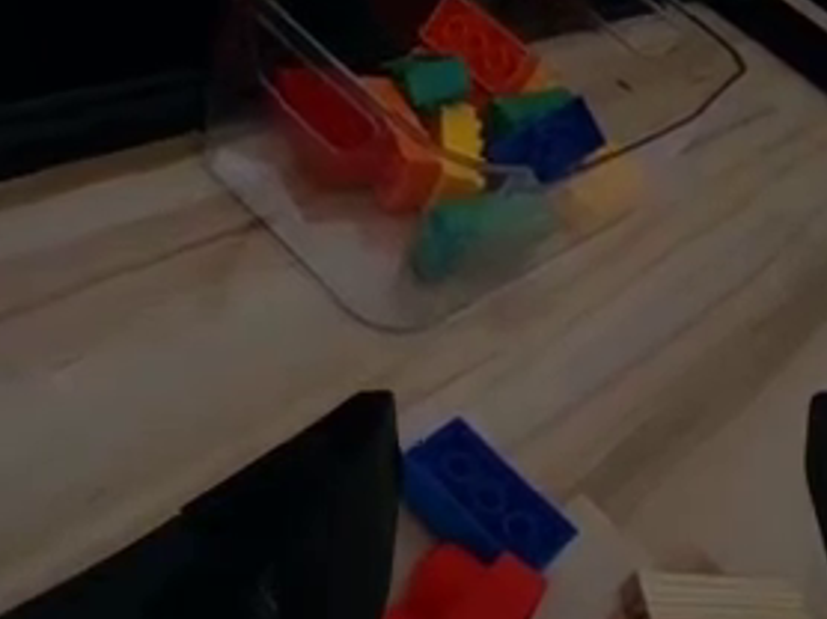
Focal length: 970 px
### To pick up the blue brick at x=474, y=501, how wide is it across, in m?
0.036 m.

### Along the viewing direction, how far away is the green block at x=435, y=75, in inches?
20.7 in.

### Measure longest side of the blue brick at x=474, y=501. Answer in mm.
64 mm.

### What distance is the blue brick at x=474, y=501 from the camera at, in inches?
13.9 in.

